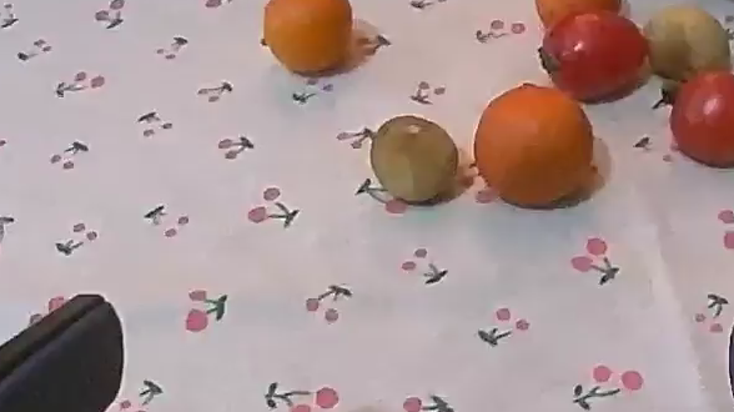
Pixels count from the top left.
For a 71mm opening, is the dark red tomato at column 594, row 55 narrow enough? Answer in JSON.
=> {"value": true}
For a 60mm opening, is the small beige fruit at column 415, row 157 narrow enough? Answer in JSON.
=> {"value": true}
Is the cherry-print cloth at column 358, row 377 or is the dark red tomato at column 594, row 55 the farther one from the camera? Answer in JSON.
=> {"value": "dark red tomato"}
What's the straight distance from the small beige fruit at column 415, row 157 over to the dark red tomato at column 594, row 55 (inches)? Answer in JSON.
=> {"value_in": 2.8}
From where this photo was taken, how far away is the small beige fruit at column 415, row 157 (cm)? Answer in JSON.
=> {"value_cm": 27.1}
